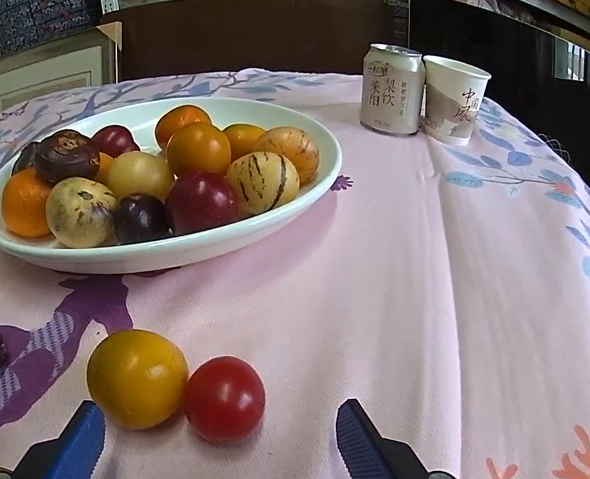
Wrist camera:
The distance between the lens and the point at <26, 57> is thirty-nine inches.
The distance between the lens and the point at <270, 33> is forty inches.
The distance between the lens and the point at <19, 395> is five inches.
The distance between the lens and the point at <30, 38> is forty-two inches.
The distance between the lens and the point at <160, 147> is eleven inches.
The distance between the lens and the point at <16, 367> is five inches.
